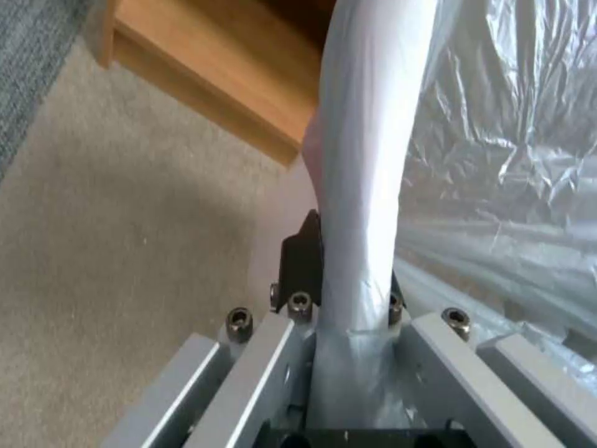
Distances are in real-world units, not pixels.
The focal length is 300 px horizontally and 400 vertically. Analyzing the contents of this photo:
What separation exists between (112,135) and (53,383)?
223 mm

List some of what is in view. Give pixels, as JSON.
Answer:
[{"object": "bag", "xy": [367, 156]}]

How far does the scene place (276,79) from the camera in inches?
19.67

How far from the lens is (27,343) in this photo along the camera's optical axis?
287 millimetres

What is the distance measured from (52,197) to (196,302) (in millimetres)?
180

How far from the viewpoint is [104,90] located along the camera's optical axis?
0.397 m

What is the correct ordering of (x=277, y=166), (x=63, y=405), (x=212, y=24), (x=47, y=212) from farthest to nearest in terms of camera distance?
(x=277, y=166) → (x=212, y=24) → (x=47, y=212) → (x=63, y=405)

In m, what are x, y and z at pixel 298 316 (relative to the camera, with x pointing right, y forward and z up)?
(0.000, 0.099, -0.022)

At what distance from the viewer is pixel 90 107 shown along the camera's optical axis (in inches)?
15.02

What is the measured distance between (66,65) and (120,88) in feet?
0.200

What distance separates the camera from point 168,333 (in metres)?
0.357

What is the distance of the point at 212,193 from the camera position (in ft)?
1.466

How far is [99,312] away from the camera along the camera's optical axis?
326 mm

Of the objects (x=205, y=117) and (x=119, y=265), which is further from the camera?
(x=205, y=117)

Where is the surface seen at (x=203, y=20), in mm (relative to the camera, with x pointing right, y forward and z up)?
(-141, 443, 224)

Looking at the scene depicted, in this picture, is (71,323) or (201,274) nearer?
(71,323)

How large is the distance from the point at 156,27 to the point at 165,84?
6.1 cm

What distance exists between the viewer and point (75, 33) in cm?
39.7
